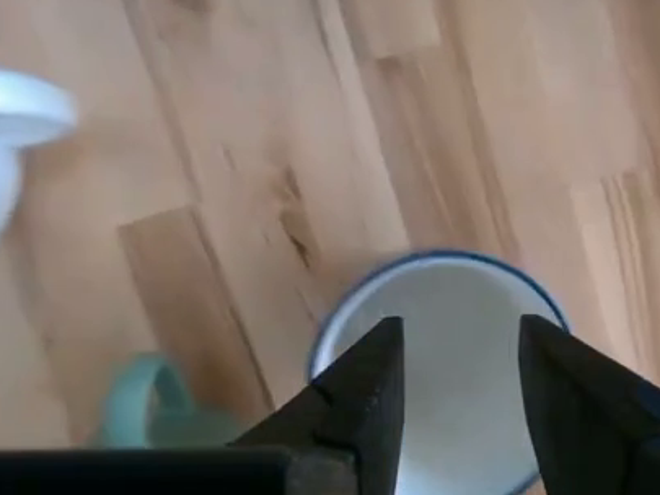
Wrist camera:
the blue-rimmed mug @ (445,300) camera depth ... 0.159 metres.
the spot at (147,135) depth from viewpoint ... 0.264 metres.
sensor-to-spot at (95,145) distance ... 0.266 metres.
